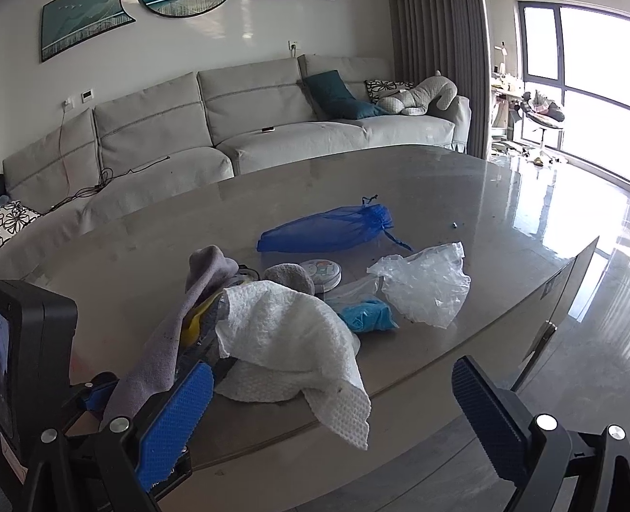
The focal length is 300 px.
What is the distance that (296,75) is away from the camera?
1.774 m

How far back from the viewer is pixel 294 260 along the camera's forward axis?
1.149 ft

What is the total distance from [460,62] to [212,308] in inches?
95.49

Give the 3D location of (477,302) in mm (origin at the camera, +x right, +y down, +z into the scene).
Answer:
(158, 43, 253)

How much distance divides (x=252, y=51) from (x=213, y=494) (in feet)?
7.676

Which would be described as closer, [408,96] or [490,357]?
[490,357]

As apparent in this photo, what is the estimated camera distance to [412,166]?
65.3cm

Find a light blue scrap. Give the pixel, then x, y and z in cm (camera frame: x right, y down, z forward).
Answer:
(366, 319), at (4.1, 5.0, 22.7)

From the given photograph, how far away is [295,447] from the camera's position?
18.2 centimetres

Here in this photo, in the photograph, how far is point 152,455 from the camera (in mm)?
59

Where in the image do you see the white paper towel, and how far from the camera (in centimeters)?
[294, 350], 20.8 centimeters

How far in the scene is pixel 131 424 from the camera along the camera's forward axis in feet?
0.206

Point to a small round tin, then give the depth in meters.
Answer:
[320,273], 0.297 meters

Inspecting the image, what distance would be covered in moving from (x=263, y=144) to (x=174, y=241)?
972mm

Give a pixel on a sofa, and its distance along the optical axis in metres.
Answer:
(237,115), 1.655 metres

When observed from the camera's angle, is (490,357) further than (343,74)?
No

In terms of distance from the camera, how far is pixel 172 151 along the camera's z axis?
1.517 metres

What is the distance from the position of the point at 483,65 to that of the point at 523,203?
188.8 centimetres

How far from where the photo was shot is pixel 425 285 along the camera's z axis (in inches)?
8.62

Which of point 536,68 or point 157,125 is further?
point 536,68

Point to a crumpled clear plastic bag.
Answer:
(424, 287)

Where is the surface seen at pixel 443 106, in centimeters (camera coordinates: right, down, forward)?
(85.6, -105.3, 169.7)

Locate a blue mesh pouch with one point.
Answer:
[328, 235]
